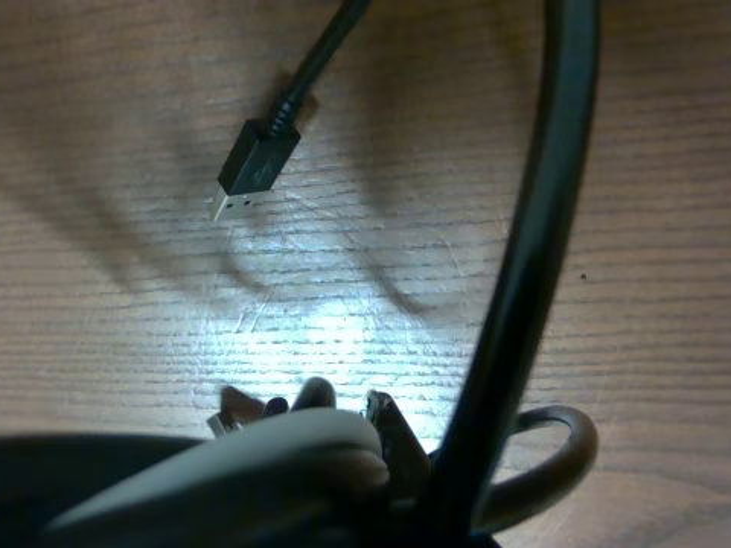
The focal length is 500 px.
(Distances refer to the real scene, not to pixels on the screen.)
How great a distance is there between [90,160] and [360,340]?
0.335 feet

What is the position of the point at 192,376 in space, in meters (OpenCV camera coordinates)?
(-0.062, 0.037, 0.171)

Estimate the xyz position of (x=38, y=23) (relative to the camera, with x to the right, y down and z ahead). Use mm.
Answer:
(-93, -72, 131)

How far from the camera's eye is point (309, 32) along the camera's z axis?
0.131 m

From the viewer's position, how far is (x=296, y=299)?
0.159m

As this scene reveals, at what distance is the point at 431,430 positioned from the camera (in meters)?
0.175

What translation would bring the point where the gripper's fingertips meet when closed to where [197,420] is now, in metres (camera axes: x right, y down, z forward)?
(-0.053, 0.020, 0.083)

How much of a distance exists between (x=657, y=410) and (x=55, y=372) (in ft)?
0.686

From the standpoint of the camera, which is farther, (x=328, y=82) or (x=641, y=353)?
(x=641, y=353)

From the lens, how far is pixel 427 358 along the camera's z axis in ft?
0.541

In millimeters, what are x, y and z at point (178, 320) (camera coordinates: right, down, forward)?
(-64, 16, 163)

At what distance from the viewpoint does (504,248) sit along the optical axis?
0.493ft

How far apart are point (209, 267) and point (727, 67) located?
0.497 ft

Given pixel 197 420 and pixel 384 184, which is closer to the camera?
pixel 384 184

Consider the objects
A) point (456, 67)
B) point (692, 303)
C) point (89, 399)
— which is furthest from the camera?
point (89, 399)

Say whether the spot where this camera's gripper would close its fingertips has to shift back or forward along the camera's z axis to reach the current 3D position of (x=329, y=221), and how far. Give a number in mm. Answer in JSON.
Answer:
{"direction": "forward", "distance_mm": 55}

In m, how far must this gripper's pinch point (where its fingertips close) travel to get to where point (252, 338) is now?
0.077

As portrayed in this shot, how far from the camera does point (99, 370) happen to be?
0.172 metres

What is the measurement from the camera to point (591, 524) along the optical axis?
18.7 centimetres

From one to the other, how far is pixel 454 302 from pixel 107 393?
0.130 m

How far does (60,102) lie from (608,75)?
6.05 inches

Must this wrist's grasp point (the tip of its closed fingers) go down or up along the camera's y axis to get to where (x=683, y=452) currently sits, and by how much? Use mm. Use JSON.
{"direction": "down", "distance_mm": 25}

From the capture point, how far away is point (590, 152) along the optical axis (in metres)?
0.140

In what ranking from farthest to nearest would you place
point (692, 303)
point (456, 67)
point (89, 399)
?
point (89, 399), point (692, 303), point (456, 67)

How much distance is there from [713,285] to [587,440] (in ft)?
0.196

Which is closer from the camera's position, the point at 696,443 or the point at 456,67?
the point at 456,67

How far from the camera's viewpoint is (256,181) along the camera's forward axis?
14.2cm
